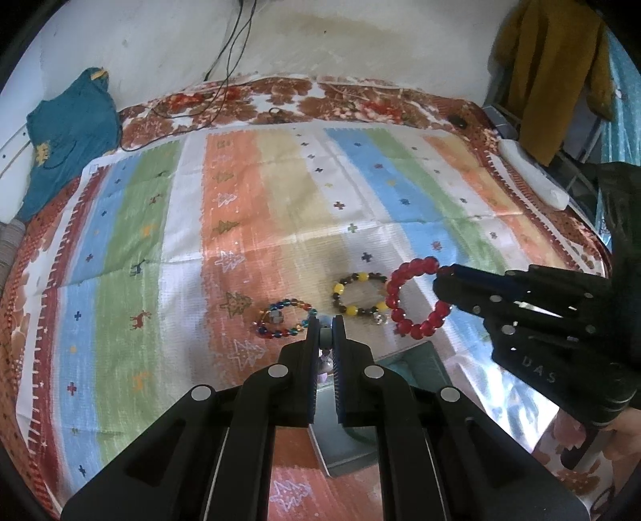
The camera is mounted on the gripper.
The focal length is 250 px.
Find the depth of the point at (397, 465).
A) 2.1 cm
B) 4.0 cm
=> B
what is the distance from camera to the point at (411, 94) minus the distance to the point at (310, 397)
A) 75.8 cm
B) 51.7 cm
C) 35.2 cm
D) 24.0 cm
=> A
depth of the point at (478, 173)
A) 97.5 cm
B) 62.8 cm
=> B
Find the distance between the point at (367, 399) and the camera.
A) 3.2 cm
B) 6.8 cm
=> B
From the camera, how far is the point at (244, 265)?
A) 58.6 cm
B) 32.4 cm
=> B
